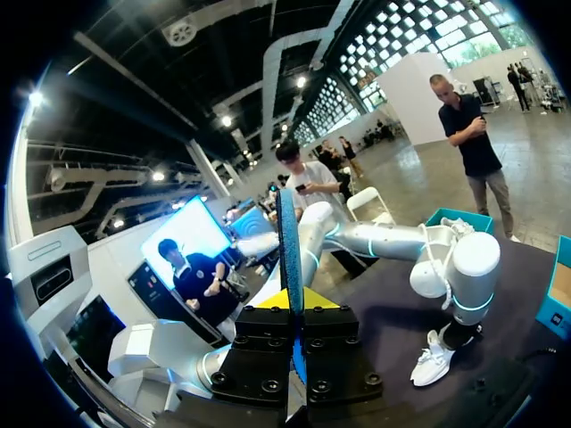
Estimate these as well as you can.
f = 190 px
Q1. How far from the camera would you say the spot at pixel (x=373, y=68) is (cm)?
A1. 444

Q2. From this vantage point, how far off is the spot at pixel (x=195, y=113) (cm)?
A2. 397

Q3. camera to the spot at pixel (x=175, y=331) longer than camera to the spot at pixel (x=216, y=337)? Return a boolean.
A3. false

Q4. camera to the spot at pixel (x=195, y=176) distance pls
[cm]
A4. 595

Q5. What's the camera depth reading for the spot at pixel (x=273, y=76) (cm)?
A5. 426

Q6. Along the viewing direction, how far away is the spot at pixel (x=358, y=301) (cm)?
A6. 88

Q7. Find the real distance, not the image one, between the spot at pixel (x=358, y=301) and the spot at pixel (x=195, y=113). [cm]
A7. 549

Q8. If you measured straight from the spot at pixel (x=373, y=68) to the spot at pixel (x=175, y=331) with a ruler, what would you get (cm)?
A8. 736

